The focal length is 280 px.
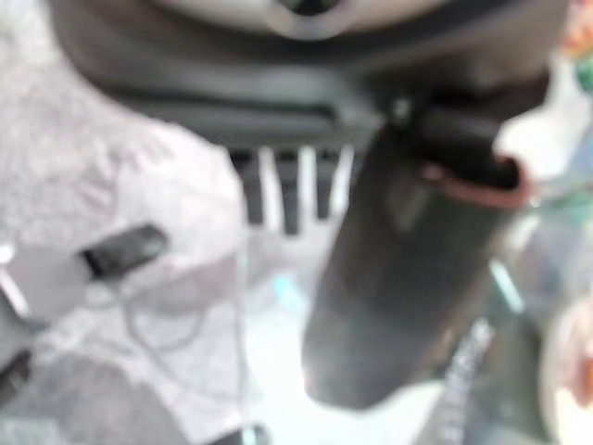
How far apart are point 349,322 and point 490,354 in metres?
0.284

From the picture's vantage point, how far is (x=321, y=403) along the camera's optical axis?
0.302 ft

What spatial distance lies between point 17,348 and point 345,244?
241 millimetres

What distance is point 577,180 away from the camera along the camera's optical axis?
39.6cm

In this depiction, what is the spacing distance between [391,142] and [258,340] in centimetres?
17.1

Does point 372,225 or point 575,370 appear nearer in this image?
point 372,225

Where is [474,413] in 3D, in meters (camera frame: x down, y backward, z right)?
(0.168, -0.261, 0.154)

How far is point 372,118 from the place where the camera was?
5.9cm

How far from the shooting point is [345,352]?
0.075 metres

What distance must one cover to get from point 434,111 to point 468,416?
0.306 metres

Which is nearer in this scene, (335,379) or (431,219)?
(431,219)

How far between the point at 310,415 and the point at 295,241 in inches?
4.72

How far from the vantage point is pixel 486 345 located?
0.275 m

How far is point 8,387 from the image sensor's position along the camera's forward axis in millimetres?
212

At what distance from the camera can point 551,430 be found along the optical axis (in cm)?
27.7

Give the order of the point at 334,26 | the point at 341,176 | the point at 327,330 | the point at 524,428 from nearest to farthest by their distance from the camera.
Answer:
1. the point at 334,26
2. the point at 327,330
3. the point at 341,176
4. the point at 524,428

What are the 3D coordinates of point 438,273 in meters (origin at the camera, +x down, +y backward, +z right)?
(0.008, -0.053, 0.024)

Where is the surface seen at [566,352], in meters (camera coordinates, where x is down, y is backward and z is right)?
(0.126, -0.292, 0.270)

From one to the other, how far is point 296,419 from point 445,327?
6.66 inches

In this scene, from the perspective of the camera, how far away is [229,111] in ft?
0.197

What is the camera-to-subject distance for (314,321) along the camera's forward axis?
0.080 metres

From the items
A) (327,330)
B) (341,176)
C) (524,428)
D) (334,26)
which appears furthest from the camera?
(524,428)

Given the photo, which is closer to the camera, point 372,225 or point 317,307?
point 372,225
